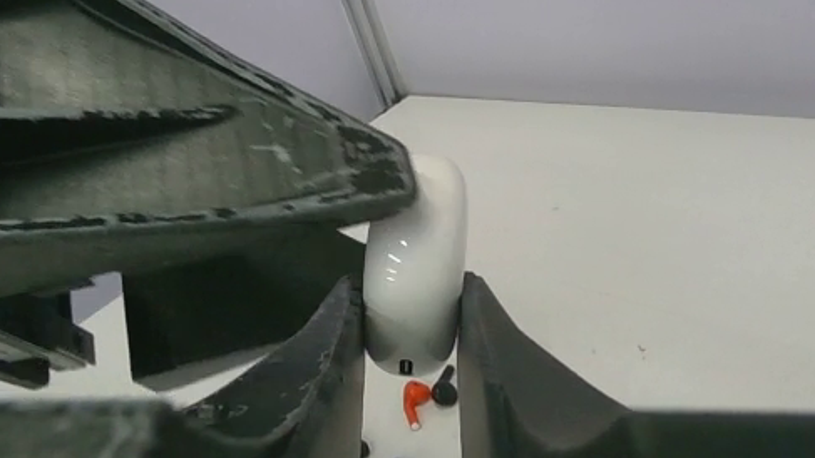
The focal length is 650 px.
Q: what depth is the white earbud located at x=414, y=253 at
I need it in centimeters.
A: Estimated at 12.7 cm.
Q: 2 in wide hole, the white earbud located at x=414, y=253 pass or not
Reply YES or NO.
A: YES
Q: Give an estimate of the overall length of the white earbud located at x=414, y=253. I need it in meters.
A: I'd put the white earbud located at x=414, y=253 at 0.046 m.
